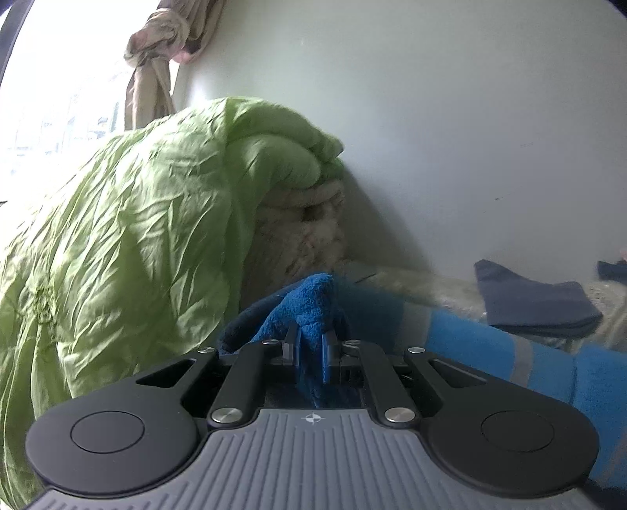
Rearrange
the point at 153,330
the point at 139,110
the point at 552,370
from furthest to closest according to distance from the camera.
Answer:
the point at 139,110 → the point at 552,370 → the point at 153,330

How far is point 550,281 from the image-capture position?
1.880 feet

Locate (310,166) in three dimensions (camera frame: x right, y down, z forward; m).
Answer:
(-0.002, -0.155, 0.448)

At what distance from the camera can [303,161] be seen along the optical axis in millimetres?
411

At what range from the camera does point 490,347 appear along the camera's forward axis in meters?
0.387

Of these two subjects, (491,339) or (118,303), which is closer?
(118,303)

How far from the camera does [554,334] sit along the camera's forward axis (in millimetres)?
426

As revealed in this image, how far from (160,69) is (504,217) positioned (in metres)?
1.094

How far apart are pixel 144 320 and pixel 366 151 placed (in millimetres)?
700

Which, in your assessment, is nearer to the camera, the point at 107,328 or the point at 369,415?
the point at 369,415

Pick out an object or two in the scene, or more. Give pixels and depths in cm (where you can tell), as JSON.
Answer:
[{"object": "blue fleece garment", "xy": [310, 302]}, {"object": "pale wall", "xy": [431, 118], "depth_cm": 63.9}, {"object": "crumpled green quilt", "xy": [137, 235], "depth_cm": 20.8}, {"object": "knotted curtain", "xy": [157, 47], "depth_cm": 65.4}]

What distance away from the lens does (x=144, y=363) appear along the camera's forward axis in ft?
0.600

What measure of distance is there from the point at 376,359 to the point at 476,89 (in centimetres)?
78.3

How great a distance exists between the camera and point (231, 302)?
25.8cm

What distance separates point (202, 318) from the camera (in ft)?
0.698

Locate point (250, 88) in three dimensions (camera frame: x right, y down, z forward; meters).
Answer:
(-0.208, -0.589, 0.842)

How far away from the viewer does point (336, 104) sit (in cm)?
74.0

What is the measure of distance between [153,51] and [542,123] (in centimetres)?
116.3
